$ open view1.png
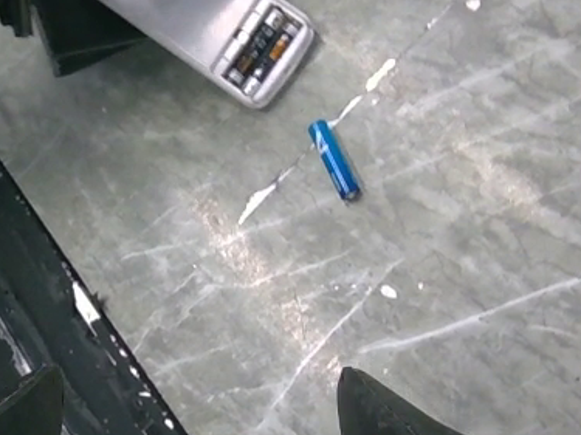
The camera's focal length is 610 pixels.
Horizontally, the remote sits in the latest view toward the left.
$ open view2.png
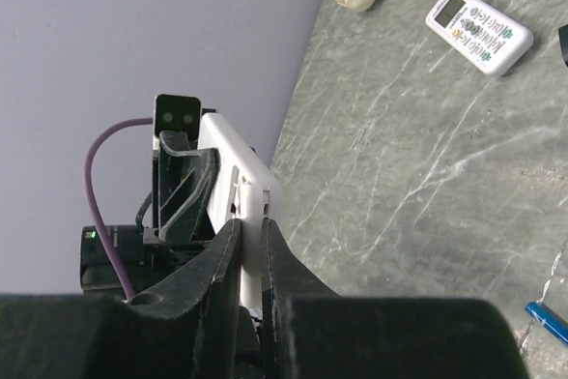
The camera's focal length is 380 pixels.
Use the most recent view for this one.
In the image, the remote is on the right.
